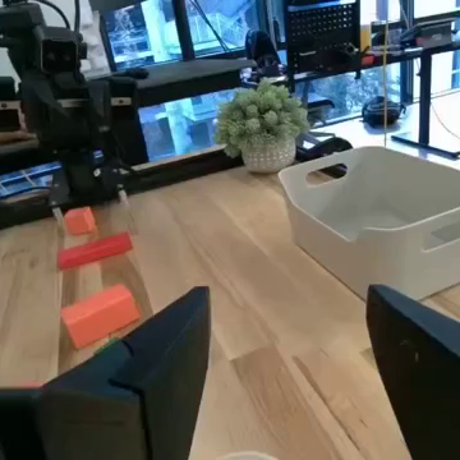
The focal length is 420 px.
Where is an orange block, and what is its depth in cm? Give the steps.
Pixel: (102, 313)
Edges: (68, 330), (133, 301)
Span in the image = √((133 − 68)² + (330 − 301)²) = 71 px
True span ≈ 6.0 cm
Distance = focal length × true span / span in the image = 420 × 6.0 / 71 = 35.5 cm
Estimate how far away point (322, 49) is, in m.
2.42
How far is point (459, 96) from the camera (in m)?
4.69
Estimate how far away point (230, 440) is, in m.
0.27
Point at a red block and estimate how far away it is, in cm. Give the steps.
Pixel: (95, 251)
Edges: (58, 261), (131, 241)
Span in the image = √((131 − 58)² + (261 − 241)²) = 76 px
True span ≈ 9.1 cm
Distance = focal length × true span / span in the image = 420 × 9.1 / 76 = 50.3 cm
